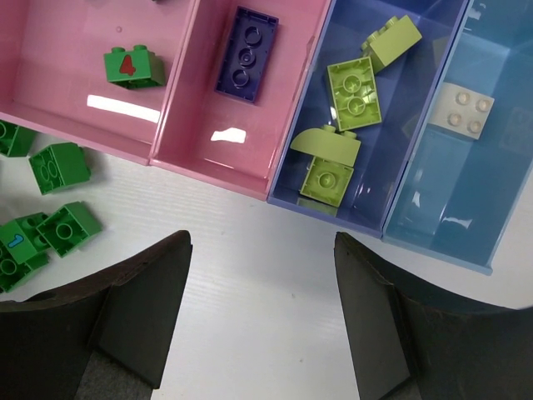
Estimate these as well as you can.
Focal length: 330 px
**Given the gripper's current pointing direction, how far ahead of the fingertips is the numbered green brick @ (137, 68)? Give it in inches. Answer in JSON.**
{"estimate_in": 5.2}

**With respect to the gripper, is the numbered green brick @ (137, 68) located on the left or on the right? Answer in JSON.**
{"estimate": "left"}

